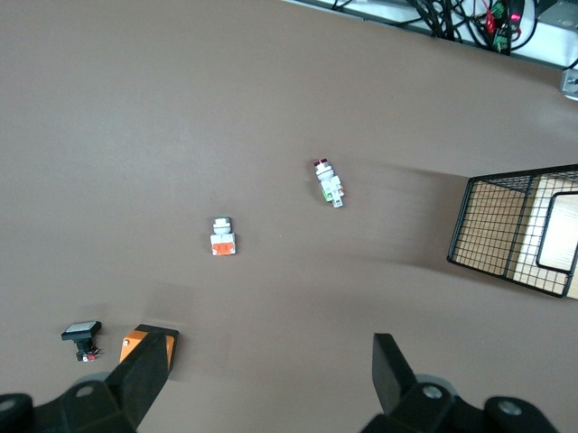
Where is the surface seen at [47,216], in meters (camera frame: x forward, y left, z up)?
(0.587, 0.414, 0.007)

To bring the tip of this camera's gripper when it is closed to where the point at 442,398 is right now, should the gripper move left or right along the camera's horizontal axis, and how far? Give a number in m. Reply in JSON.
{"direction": "right", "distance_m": 0.054}

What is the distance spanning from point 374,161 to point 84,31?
534 millimetres

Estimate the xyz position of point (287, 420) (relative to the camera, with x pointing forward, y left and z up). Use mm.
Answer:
(635, 8, -366)

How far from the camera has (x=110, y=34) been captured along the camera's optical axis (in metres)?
0.578

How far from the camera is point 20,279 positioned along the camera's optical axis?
0.590m

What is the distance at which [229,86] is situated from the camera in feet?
1.951

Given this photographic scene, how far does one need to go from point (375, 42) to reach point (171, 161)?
408 millimetres

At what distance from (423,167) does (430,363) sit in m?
0.363

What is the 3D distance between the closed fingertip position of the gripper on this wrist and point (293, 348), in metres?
0.493

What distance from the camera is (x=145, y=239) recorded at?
23.63 inches

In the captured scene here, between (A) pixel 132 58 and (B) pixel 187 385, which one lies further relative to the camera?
(B) pixel 187 385

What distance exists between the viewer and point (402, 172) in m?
0.622

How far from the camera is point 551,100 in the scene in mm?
631

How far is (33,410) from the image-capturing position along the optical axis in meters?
0.101

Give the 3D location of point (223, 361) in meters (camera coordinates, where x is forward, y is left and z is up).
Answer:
(0.621, 0.122, -0.251)

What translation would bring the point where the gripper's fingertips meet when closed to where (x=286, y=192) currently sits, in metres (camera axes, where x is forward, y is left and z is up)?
(0.447, -0.001, 0.111)

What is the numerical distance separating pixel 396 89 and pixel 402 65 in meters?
0.044

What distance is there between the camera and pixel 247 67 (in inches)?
23.43

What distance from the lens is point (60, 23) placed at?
0.572 meters

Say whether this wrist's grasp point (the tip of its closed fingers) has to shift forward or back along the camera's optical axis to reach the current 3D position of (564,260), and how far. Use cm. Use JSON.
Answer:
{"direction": "forward", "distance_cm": 24.8}

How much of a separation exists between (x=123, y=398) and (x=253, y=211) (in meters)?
0.502

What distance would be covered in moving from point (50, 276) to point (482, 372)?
2.614 feet
